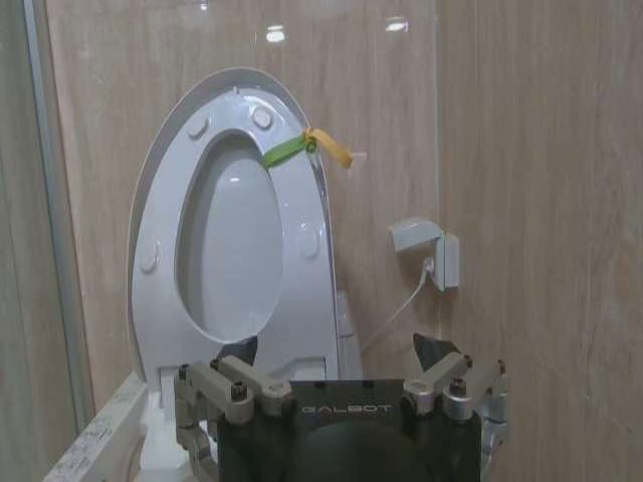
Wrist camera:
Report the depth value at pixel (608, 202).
Maybe 13.7 inches.
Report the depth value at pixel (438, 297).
Maybe 35.6 inches.
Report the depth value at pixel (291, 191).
Maybe 23.3 inches.
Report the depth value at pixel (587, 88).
Maybe 14.6 inches.
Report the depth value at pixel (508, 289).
Maybe 22.0 inches.
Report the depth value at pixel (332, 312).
Maybe 22.1 inches.
